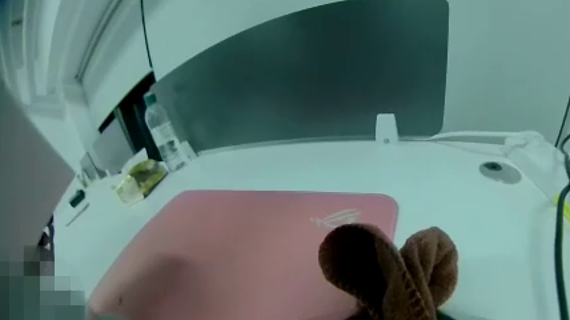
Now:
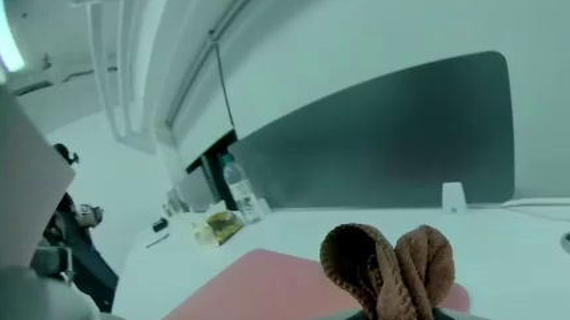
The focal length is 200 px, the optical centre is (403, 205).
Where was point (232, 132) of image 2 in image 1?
[150, 75]
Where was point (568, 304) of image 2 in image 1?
[481, 213]
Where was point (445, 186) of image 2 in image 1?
[379, 118]
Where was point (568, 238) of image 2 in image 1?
[485, 165]
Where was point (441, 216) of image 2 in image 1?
[375, 148]
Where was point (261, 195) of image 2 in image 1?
[184, 137]
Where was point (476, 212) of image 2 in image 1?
[407, 145]
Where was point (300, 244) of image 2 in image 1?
[230, 181]
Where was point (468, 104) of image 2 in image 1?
[404, 41]
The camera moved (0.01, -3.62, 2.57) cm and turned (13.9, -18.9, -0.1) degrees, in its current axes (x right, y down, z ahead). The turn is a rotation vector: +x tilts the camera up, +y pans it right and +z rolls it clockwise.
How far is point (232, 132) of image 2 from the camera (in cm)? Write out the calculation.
Same point in image 1: (150, 75)
Lens distortion: too large to triangulate
Depth: about 96.5 cm
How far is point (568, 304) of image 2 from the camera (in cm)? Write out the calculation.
Same point in image 1: (481, 213)
Lens distortion: too large to triangulate
Depth: about 15.0 cm
